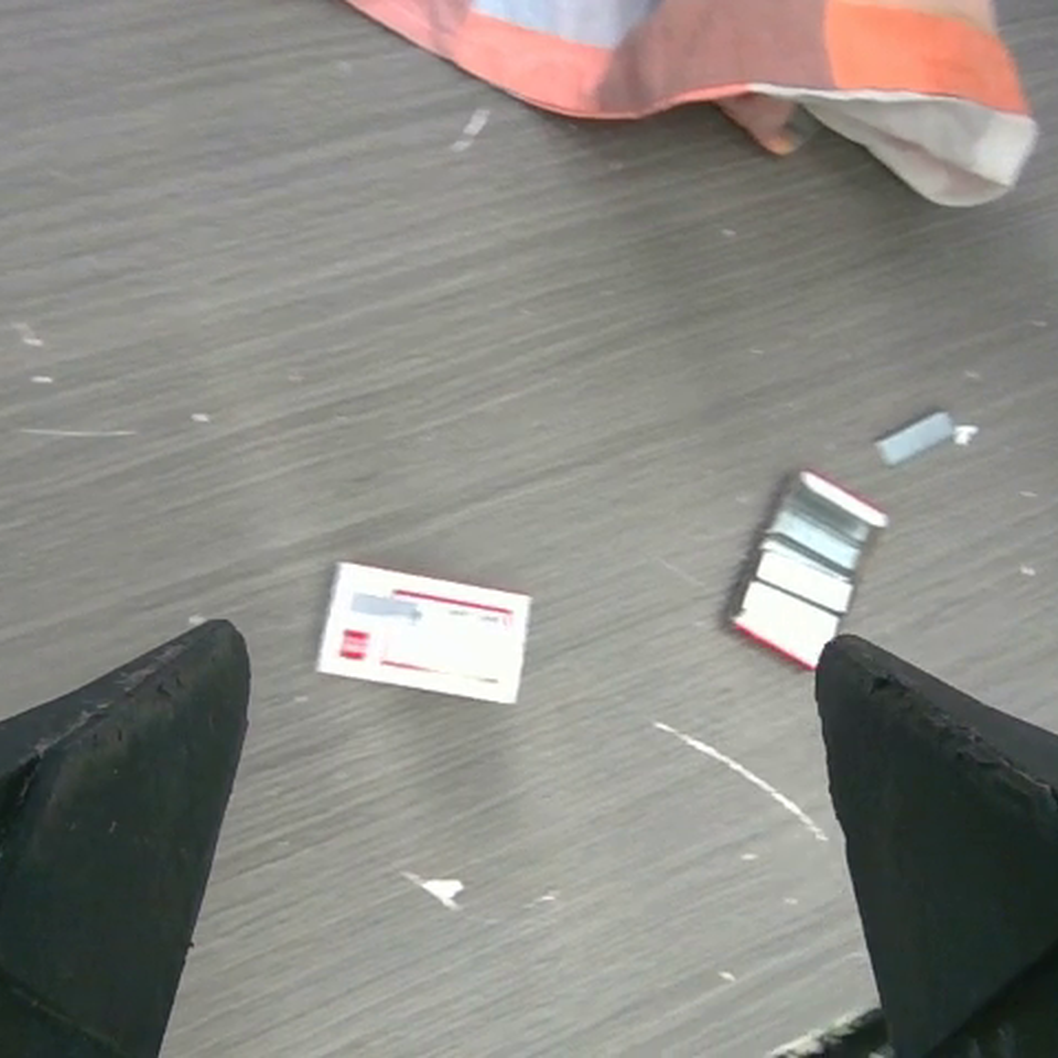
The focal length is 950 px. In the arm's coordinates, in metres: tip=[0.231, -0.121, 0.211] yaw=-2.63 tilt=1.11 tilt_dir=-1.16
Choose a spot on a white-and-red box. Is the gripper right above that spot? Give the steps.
White-and-red box: pixel (422, 633)
Spot straight below the gripper: (431, 707)
Gap right in the picture ≈ -0.005 m
Gap up in the picture ≈ 0.024 m
Picture right, in the arm's axes = (cos(yaw), sin(yaw)) = (cos(-2.63), sin(-2.63)) = (-0.872, -0.490)
Picture up, in the arm's axes = (-sin(yaw), cos(yaw)) = (0.490, -0.872)
Move = gap right · picture right + gap up · picture up = -0.005 · (-0.872, -0.490) + 0.024 · (0.490, -0.872) = (0.016, -0.018) m
Target = tip + move = (0.231, -0.121) + (0.016, -0.018) = (0.247, -0.139) m
Distance to move = √(0.016² + (-0.018)²) = 0.024 m
Lined up (within 0.02 m)? 0.024 ≥ 0.02, so no
